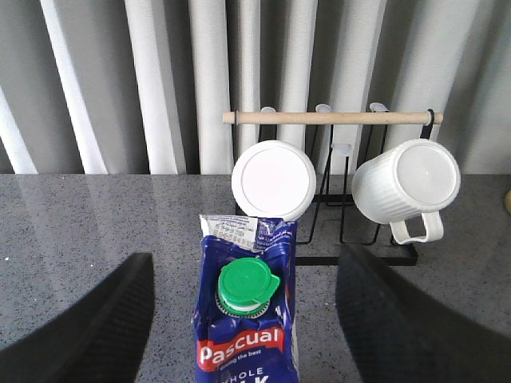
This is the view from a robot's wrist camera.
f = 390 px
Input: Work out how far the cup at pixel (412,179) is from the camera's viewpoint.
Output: 39.1 centimetres
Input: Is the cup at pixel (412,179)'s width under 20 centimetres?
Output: yes
